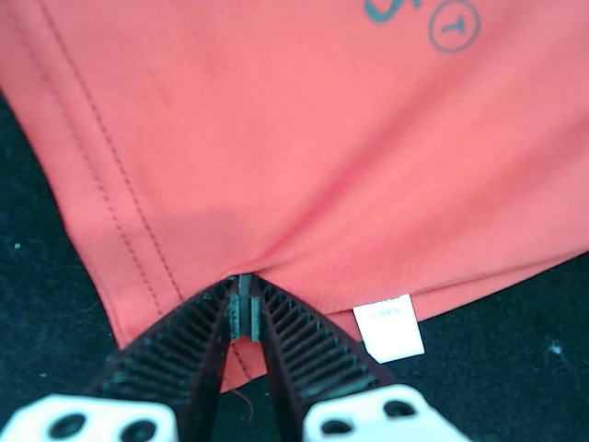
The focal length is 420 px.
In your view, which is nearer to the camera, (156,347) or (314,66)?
(156,347)

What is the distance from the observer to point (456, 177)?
13.7 centimetres

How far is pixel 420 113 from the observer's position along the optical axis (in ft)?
0.44

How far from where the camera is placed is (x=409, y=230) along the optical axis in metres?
0.14

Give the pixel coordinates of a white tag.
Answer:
(388, 326)

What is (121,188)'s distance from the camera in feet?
0.39

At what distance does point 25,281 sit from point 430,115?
136 mm

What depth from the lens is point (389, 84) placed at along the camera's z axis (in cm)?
13.0

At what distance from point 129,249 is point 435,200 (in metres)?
0.10

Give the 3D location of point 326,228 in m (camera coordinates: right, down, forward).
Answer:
(0.013, 0.004, 0.132)

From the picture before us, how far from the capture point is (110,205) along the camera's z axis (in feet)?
0.39

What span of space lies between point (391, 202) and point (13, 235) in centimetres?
11.6

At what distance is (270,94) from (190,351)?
2.94 inches

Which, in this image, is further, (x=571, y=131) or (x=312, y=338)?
(x=571, y=131)

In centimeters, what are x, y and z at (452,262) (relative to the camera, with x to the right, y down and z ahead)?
(5.7, 1.6, 14.2)

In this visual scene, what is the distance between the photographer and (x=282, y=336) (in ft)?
0.32

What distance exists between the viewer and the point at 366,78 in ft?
0.42

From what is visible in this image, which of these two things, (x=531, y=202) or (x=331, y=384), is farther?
(x=531, y=202)
